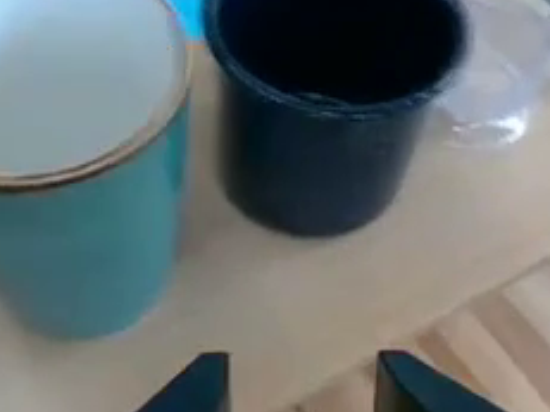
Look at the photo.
Prompt: Could you figure out which of the dark mug seen at x=336, y=48 and the light blue mug seen at x=46, y=144 is farther away?
Response: the dark mug

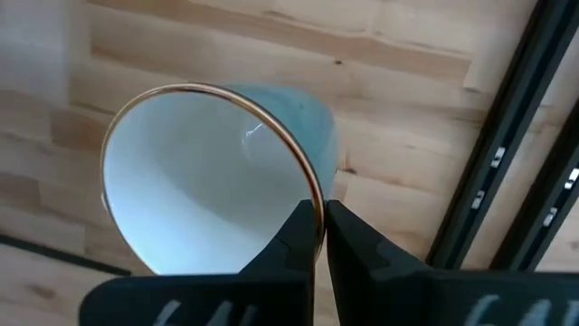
Prompt: Could you figure out which of the surface at x=143, y=206 and the surface at x=436, y=184 is farther away?
Response: the surface at x=436, y=184

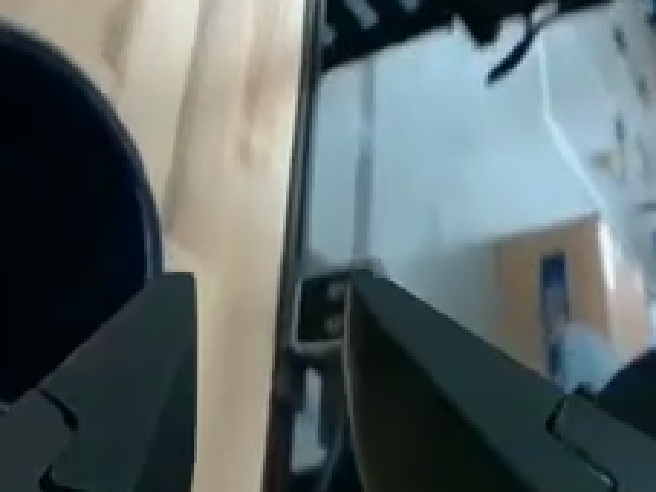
Prompt: Could you figure out which of the surface at x=541, y=290 and the surface at x=137, y=421 is farther away?
Response: the surface at x=541, y=290

